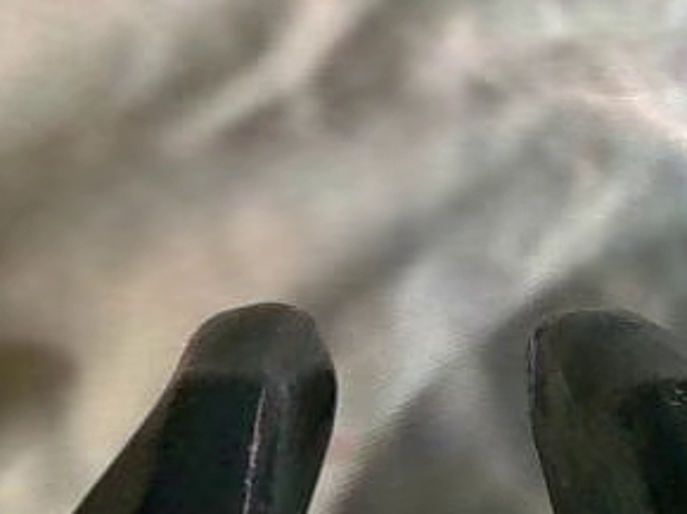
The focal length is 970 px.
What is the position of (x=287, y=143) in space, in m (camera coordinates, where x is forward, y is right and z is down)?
(0.153, -0.009, -0.018)

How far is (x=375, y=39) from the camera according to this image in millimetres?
169

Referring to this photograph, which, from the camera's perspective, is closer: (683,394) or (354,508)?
(683,394)

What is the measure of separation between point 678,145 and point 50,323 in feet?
0.34

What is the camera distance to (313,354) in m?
0.09

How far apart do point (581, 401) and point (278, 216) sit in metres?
0.07

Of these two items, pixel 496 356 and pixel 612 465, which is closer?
pixel 612 465

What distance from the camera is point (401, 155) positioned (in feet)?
0.50

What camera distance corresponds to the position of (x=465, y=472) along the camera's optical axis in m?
0.13

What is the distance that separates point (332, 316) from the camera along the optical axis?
13.7 cm

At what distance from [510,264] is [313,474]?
68mm

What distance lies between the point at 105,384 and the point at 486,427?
53mm

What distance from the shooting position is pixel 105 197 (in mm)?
142

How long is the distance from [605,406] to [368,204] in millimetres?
74

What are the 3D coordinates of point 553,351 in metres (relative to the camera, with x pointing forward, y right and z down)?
(0.097, 0.021, 0.010)

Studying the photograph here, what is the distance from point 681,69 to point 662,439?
11.6 cm

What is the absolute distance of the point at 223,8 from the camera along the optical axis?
0.536ft

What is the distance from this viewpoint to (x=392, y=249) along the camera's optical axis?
143mm

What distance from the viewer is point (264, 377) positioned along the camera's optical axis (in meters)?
0.08

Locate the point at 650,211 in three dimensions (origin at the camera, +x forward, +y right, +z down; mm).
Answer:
(153, 49, -7)
